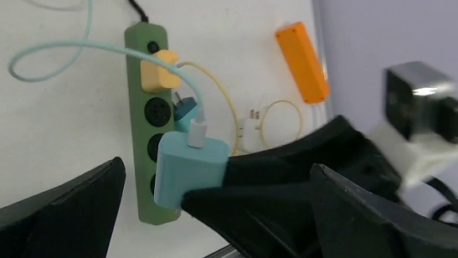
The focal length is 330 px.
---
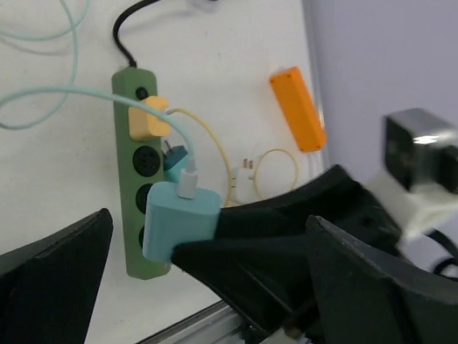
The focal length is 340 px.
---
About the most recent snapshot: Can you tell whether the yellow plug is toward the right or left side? left
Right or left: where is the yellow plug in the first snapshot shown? left
